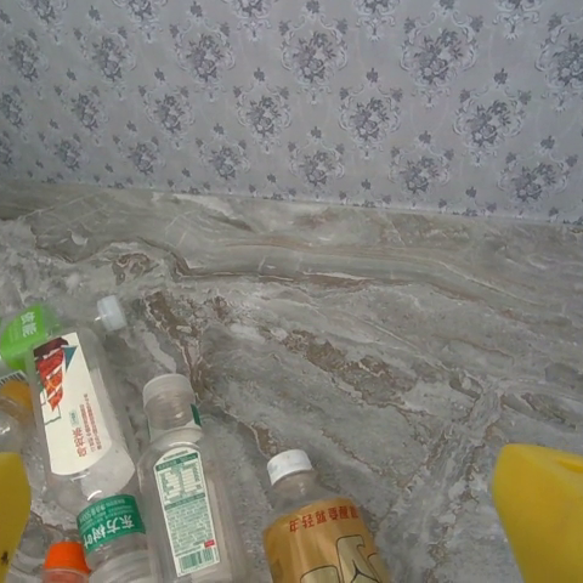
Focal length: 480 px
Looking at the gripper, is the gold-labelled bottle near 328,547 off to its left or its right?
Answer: right
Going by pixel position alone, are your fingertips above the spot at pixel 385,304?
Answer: no
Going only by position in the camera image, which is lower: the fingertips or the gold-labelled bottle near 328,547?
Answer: the gold-labelled bottle near 328,547
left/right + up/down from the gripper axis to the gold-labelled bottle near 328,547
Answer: 4.1 centimeters right / 17.2 centimeters down
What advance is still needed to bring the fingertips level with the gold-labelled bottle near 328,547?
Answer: 11.0 centimeters
